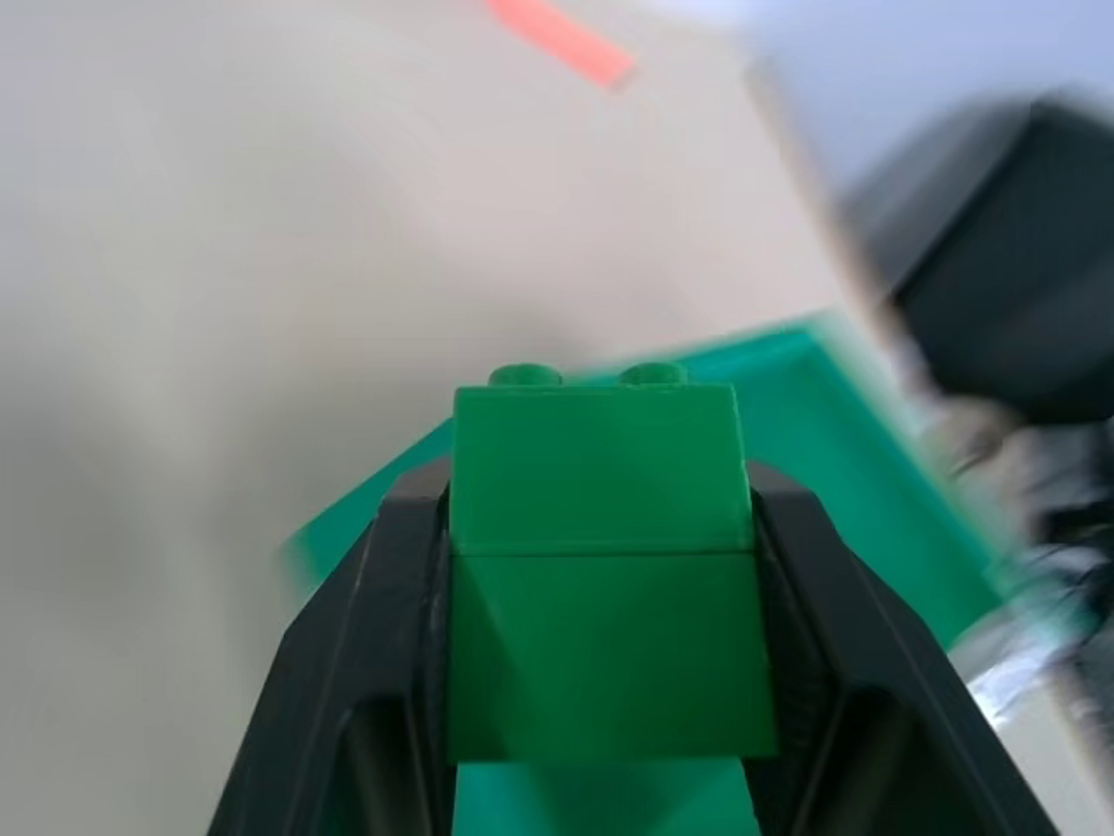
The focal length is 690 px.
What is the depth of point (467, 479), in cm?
7.4
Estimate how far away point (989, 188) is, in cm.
80.8
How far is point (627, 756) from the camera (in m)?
0.067
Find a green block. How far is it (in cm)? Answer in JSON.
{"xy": [601, 565], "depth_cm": 7.1}
